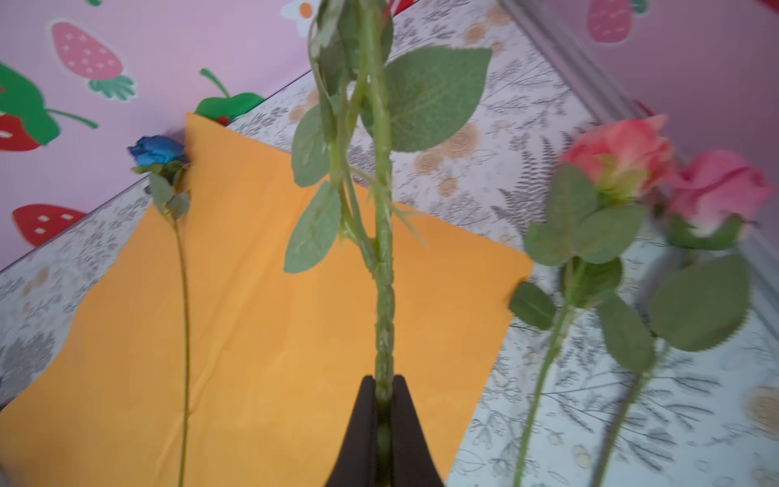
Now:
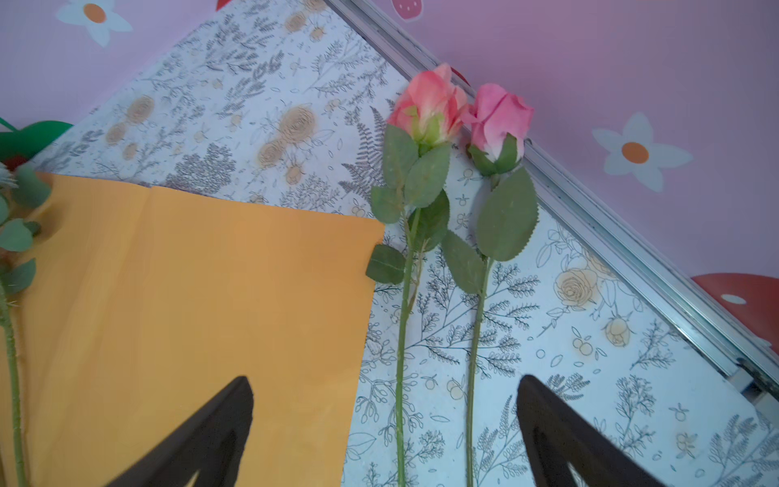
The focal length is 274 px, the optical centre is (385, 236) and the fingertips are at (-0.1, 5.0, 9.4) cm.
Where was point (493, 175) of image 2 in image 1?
[689, 250]
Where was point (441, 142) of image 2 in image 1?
[629, 197]
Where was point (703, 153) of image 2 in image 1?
out of view
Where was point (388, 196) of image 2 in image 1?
[547, 236]
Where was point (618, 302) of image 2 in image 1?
out of view
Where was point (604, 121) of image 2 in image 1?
out of view
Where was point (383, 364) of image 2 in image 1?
[506, 399]
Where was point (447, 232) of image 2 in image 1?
[614, 296]
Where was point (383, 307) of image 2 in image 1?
[516, 345]
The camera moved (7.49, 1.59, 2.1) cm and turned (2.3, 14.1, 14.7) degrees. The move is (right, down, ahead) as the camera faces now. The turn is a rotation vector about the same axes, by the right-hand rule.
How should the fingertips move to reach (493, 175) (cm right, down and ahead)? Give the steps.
In image 1: (689, 250)
Lens distortion: small
With the camera's turn undone = (689, 250) rotated by (-2.3, -14.1, -14.7) degrees = (565, 202)
Disparity in x = 565 - 493 = 72 px
Pixels from centre = 565 - 385 = 180 px
Depth = (focal length * move right - pixels from centre * move ahead) / disparity = (274 * 7.49 - 180 * 2.1) / 72 = (2052.26 - 378) / 72 = 1674.26 / 72 = 23.3 cm
Right of the camera ≈ 9.2 cm
Down from the camera ≈ -4.9 cm
From the fingertips = (right, down, depth) - fingertips = (9.2, -4.9, 23.3) - (-0.1, 5.0, 9.4) = (9.3, -9.9, 13.9) cm
Between the fingers? no
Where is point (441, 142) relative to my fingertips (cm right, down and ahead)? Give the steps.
In image 1: (629, 197)
Lens distortion: small
With the camera's turn undone = (629, 197) rotated by (-2.3, -14.1, -14.7) degrees = (515, 170)
Disparity in x = 515 - 441 = 74 px
Pixels from centre = 515 - 385 = 130 px
Depth = (focal length * move right - pixels from centre * move ahead) / disparity = (274 * 7.49 - 130 * 2.1) / 74 = (2052.26 - 273) / 74 = 1779.26 / 74 = 24.0 cm
Right of the camera ≈ 5.0 cm
Down from the camera ≈ -7.8 cm
From the fingertips = (right, down, depth) - fingertips = (5.0, -7.8, 24.0) - (-0.1, 5.0, 9.4) = (5.1, -12.8, 14.6) cm
Between the fingers? no
